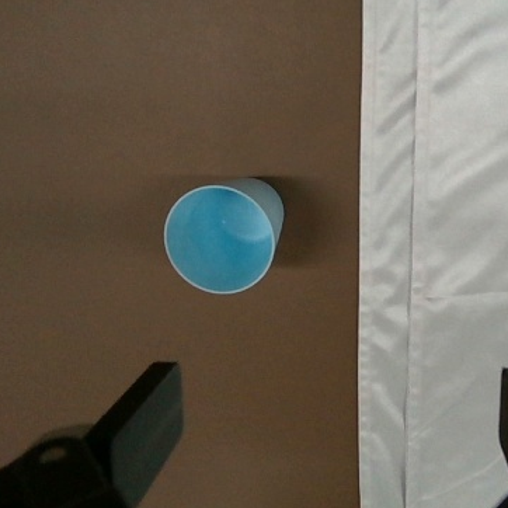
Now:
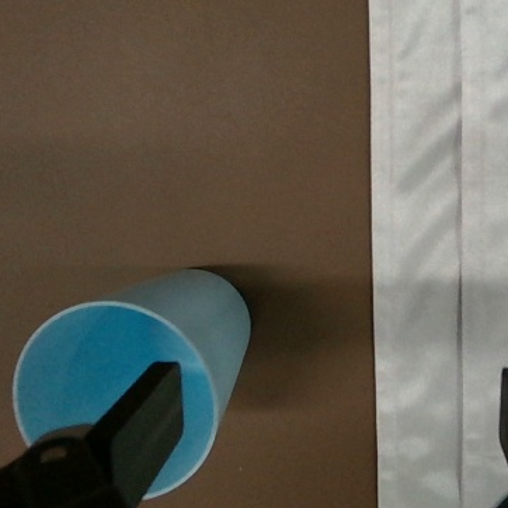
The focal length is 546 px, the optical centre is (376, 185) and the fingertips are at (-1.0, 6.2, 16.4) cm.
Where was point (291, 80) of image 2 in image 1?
[312, 62]
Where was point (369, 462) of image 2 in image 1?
[354, 299]
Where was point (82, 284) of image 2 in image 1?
[181, 186]
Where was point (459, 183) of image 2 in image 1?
[414, 130]
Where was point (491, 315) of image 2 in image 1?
[430, 211]
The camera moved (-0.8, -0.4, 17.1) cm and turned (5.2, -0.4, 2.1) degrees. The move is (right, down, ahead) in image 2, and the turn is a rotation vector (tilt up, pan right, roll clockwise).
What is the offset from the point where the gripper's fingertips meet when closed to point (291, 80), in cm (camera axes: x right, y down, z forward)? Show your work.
Same point in image 1: (312, 62)
Lens distortion: small
Without the rotation = (312, 62) rotated by (-5.2, 0.4, -2.1) degrees = (313, 116)
Shift in y = 116 - 80 = 36 px
Pixels from centre = 116 - 185 = -69 px
Depth = (focal length * move down - pixels from centre * move ahead) / shift = (546 * (-0.4) - (-69) * 17.1) / 36 = (-218.4 - (-1179.9)) / 36 = 961.5 / 36 = 26.7 cm
Right of the camera = (x - centre x) * depth / focal length = (291 - 376) * 26.7 / 546 = -4.2 cm
Down from the camera = (y - centre y) * depth / focal length = (80 - 185) * 26.7 / 546 = -5.1 cm
Offset = (right, down, depth) - fingertips = (-4.2, -5.1, 26.7) - (-1.0, 6.2, 16.4) = (-3.2, -11.3, 10.3) cm
Between the fingers? no
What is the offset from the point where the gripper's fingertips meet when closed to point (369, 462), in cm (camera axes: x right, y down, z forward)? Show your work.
Same point in image 1: (354, 299)
Lens distortion: small
Without the rotation = (354, 299) rotated by (-5.2, 0.4, -2.1) degrees = (363, 353)
Shift in y = 353 - 462 = -109 px
Pixels from centre = 353 - 185 = 168 px
Depth = (focal length * move down - pixels from centre * move ahead) / shift = (546 * (-0.4) - 168 * 17.1) / (-109) = (-218.4 - 2872.8) / (-109) = -3091.2 / (-109) = 28.4 cm
Right of the camera ≈ -0.3 cm
Down from the camera ≈ 14.6 cm
Offset = (right, down, depth) - fingertips = (-0.3, 14.6, 28.4) - (-1.0, 6.2, 16.4) = (0.7, 8.4, 12.0) cm
Between the fingers? no
